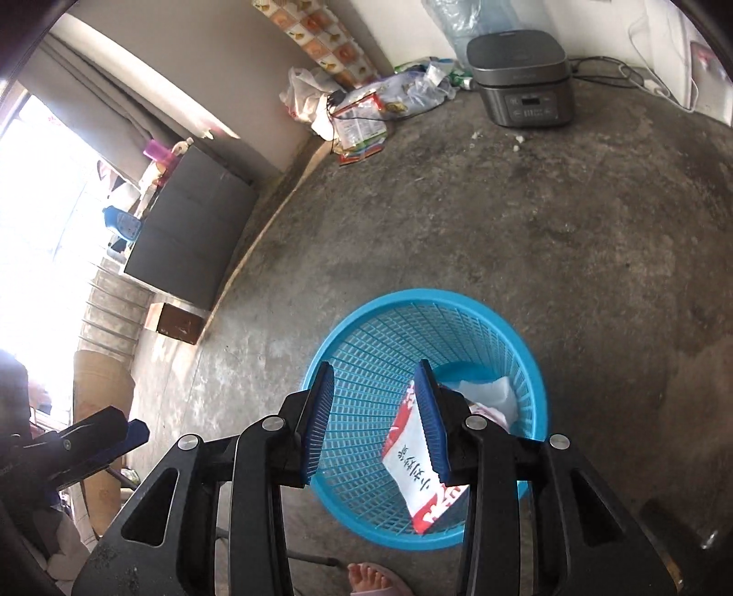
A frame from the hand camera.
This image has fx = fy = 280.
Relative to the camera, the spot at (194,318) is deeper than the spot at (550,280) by 54.9 centimeters.
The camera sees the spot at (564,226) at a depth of 40.9 centimeters.
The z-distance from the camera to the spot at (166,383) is 106.3 centimeters.
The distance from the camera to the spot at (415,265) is 55.1 centimeters.
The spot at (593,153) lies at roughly 40.3 centimeters from the camera.
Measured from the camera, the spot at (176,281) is 83.7 centimeters away.
